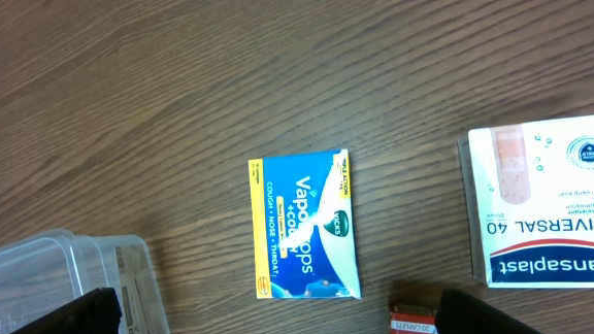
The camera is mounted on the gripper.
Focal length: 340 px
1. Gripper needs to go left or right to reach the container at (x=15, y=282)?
Left.
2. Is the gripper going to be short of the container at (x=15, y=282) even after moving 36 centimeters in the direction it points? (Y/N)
N.
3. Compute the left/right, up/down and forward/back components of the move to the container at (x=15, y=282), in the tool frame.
28.7 centimeters to the left, 18.2 centimeters down and 21.5 centimeters forward.
